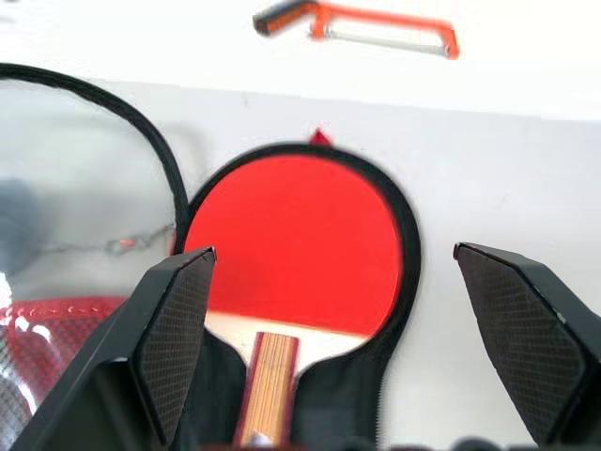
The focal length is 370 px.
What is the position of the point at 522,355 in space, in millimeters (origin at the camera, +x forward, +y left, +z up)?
(75, -46, -26)

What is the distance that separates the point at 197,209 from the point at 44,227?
0.120 m

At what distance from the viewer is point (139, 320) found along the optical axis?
0.067 m

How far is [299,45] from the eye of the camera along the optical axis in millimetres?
440

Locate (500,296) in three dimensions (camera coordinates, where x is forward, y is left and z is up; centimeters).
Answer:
(8.4, -4.7, -1.6)

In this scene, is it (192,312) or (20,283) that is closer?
(192,312)

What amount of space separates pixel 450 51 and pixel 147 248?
1.341ft

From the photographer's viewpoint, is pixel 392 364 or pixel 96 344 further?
pixel 392 364

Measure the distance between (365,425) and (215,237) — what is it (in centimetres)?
15.5

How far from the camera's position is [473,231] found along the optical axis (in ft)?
0.949

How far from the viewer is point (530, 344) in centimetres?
7.3

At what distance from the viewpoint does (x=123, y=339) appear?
63 millimetres

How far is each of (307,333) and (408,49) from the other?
1.219 feet

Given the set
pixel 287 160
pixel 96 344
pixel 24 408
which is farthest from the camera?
pixel 287 160

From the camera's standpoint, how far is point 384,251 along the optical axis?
10.42 inches

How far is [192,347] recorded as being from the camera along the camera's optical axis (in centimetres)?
8.6

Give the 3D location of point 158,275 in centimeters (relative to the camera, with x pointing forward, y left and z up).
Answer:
(8.0, 3.0, -1.1)

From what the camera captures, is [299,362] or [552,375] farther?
[299,362]

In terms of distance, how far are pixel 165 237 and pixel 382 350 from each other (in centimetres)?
17.6

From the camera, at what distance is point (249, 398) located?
0.215m

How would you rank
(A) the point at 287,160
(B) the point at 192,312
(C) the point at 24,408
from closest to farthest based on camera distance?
1. (B) the point at 192,312
2. (C) the point at 24,408
3. (A) the point at 287,160

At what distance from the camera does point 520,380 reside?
76 millimetres
